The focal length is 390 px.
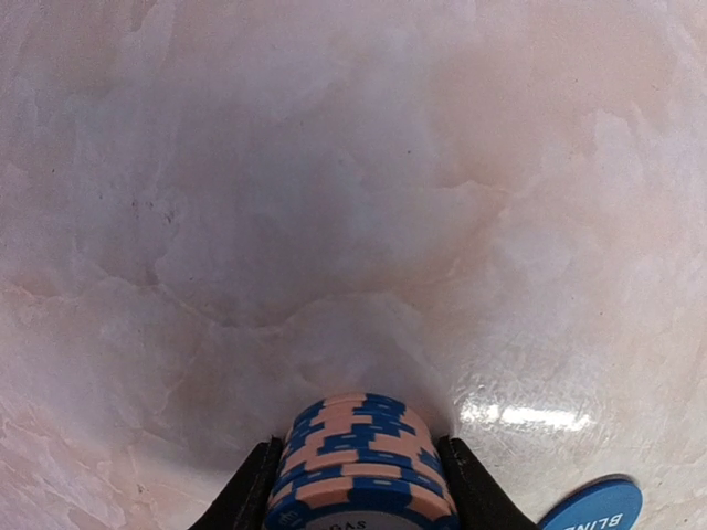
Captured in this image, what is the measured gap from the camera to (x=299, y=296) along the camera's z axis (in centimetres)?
8.7

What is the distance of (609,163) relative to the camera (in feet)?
0.265

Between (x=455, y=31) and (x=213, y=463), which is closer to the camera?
(x=455, y=31)

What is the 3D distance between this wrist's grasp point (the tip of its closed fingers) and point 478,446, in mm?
33

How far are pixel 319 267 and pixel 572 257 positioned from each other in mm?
61

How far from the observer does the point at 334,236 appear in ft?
0.278

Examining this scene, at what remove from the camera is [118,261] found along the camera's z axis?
8.6 centimetres

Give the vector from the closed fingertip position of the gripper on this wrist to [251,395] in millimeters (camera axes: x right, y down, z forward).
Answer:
(-27, -18, -2)

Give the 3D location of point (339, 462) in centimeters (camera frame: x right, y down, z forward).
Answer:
(-0.3, 3.7, 6.8)

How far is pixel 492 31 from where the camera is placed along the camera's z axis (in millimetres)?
75

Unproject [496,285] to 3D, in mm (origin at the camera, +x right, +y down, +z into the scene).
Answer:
(33, 4, 87)

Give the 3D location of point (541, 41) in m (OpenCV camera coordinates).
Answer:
(0.045, -0.054, 0.075)

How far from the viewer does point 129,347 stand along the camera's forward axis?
9.0cm

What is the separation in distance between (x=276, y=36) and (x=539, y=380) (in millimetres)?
106

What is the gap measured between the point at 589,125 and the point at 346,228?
0.065m

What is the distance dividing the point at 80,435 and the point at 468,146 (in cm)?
14.2

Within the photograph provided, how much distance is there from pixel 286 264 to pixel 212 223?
0.019m

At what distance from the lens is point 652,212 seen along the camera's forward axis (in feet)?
0.272

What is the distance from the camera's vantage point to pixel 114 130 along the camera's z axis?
0.080 m

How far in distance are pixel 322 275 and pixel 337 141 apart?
0.096 feet

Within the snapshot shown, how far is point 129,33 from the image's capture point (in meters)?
0.075

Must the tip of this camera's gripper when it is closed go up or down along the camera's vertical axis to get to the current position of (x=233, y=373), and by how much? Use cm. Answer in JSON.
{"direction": "up", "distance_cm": 2.4}

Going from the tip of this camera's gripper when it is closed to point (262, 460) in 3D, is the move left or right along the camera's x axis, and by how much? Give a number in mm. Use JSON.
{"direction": "left", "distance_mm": 22}
